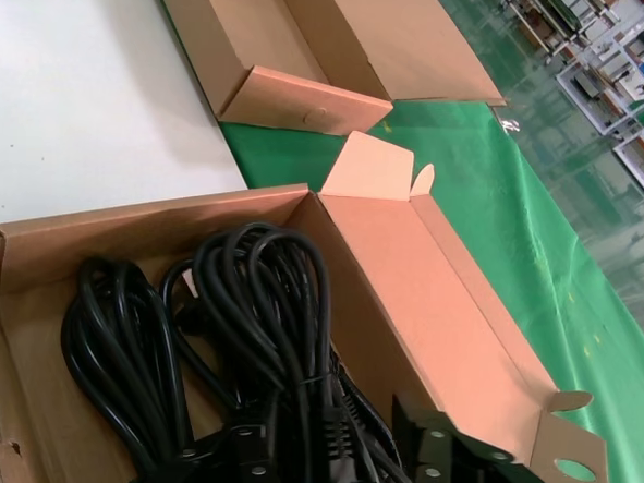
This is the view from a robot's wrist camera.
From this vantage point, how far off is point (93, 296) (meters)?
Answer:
About 0.189 meters
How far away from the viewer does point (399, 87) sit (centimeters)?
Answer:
About 42.5 centimeters
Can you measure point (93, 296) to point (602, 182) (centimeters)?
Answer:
About 397.9 centimeters
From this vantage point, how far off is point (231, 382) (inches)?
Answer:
About 8.7 inches
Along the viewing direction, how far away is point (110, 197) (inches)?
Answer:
About 9.8 inches
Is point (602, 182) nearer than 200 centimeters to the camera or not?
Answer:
No
